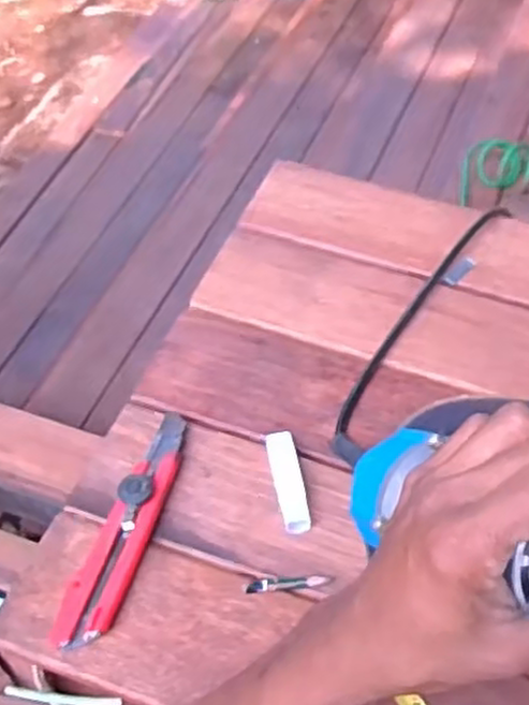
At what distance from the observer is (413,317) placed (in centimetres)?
59.4

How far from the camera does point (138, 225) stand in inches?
68.00

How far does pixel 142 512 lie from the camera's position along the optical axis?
0.486 meters

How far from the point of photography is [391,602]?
0.303 meters

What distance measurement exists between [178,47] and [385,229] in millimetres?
1816

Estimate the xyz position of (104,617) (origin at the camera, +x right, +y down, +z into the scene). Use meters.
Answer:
(-0.092, 0.154, 0.449)

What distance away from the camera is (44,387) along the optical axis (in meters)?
1.407

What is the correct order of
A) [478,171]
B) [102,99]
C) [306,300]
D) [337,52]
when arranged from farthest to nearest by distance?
[102,99], [337,52], [478,171], [306,300]

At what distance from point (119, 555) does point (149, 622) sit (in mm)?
45

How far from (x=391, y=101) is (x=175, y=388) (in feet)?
3.933

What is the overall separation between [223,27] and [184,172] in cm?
66.2

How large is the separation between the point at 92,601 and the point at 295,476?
14.3 cm

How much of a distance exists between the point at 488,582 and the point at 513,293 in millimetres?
368

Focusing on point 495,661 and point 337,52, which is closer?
point 495,661

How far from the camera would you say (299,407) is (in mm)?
553

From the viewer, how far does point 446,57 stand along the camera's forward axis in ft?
5.544

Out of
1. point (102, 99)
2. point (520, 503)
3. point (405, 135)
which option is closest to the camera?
point (520, 503)

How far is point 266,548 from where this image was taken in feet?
1.577

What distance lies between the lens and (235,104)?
1.914 m

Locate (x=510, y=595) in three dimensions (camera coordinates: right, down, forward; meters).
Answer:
(0.097, 0.096, 0.298)

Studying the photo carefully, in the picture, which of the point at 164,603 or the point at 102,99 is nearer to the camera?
the point at 164,603

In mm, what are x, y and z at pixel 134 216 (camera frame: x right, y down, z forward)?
(-270, -280, 1762)

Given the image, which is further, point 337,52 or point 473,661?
point 337,52
